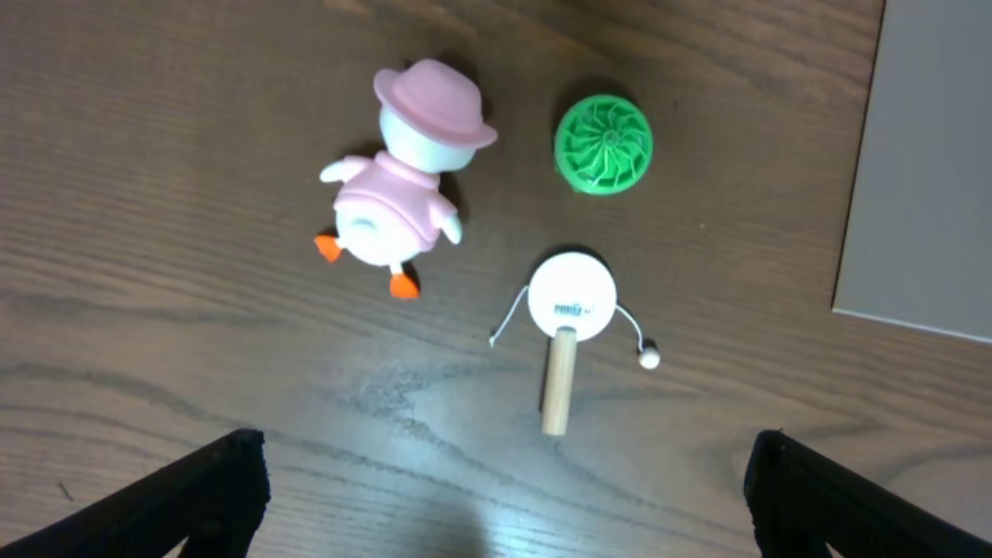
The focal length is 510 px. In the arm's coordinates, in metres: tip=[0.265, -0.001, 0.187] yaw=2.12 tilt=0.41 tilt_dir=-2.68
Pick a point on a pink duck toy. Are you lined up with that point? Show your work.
Pink duck toy: at (391, 206)
Going straight down, the gripper lands at: (485, 322)
Error right in the picture ≈ -0.045 m
Error up in the picture ≈ 0.062 m
Picture right, in the arm's axes = (cos(yaw), sin(yaw)) = (cos(2.12), sin(2.12)) = (-0.522, 0.853)
Picture up, in the arm's axes = (-sin(yaw), cos(yaw)) = (-0.853, -0.522)
Move = error right * picture right + error up * picture up = -0.045 * (-0.522, 0.853) + 0.062 * (-0.853, -0.522) = (-0.029, -0.071) m
Goal = tip + move = (0.265, -0.001) + (-0.029, -0.071) = (0.236, -0.072) m
Length of the move = sqrt((-0.029)^2 + (-0.071)^2) = 0.077 m
Lined up (within 0.02 m)? 0.077 >= 0.02, so no
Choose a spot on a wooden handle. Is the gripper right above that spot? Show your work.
Wooden handle: at (563, 346)
Going straight down, the gripper lands at: (485, 322)
Error right in the picture ≈ 0.043 m
Error up in the picture ≈ -0.011 m
Picture right, in the arm's axes = (cos(yaw), sin(yaw)) = (cos(2.12), sin(2.12)) = (-0.522, 0.853)
Picture up, in the arm's axes = (-sin(yaw), cos(yaw)) = (-0.853, -0.522)
Move = error right * picture right + error up * picture up = 0.043 * (-0.522, 0.853) + (-0.011) * (-0.853, -0.522) = (-0.013, 0.042) m
Goal = tip + move = (0.265, -0.001) + (-0.013, 0.042) = (0.252, 0.041) m
Length of the move = sqrt((-0.013)^2 + 0.042^2) = 0.044 m
Lined up (within 0.02 m)? 0.044 >= 0.02, so no
